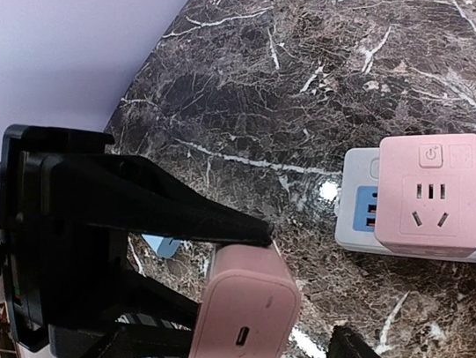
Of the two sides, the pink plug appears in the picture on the right.
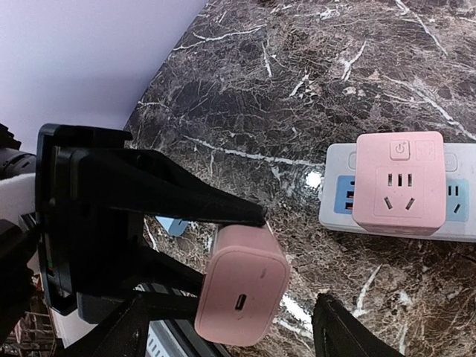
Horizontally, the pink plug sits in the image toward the right.
